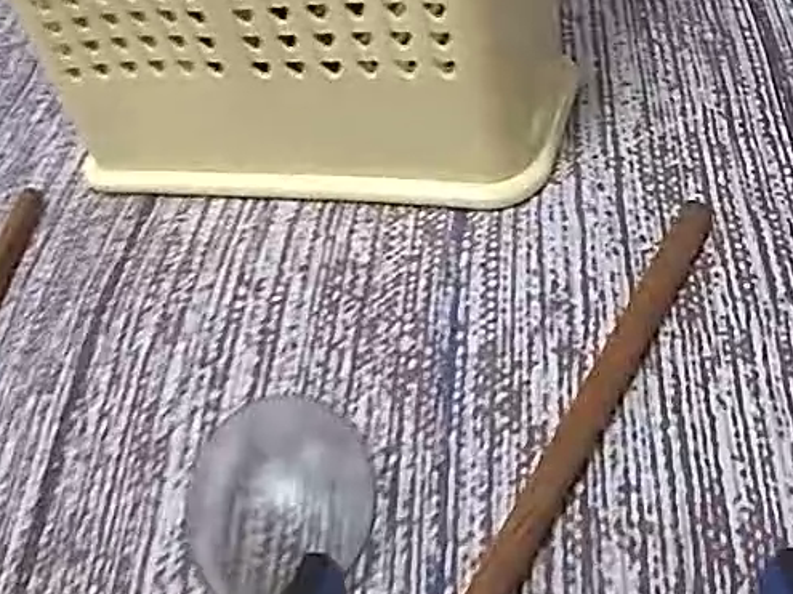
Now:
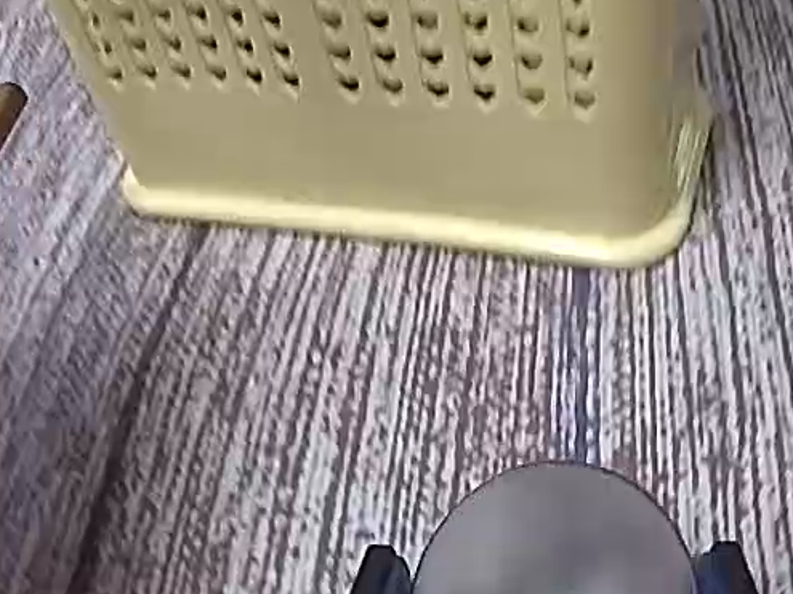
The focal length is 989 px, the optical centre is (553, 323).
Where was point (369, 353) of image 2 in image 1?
[284, 284]
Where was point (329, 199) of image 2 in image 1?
[254, 167]
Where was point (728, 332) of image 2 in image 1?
[578, 251]
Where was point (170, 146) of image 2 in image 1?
[121, 129]
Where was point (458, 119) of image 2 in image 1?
[350, 90]
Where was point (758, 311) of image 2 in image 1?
[606, 233]
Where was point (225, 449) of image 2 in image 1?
[166, 365]
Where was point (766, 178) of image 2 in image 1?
[620, 128]
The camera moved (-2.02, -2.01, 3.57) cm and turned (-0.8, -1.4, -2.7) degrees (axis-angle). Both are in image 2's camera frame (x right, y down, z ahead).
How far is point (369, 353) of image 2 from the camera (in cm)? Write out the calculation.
Match in image 1: (284, 284)
Lens distortion: small
Without the rotation = (284, 284) rotated by (0.8, 1.4, 2.7) degrees = (312, 258)
Disparity in y = 258 - 353 = -95 px
Pixels from centre = 258 - 323 = -65 px
Depth = (focal length * move down - pixels from centre * move ahead) / disparity = (989 * (-2.01) - (-65) * 3.57) / (-95) = (-1987.89 - (-232.05)) / (-95) = -1755.84 / (-95) = 18.5 cm
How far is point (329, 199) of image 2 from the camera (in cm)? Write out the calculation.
Match in image 1: (254, 167)
Lens distortion: too large to triangulate
Estimated depth ≈ 20.1 cm
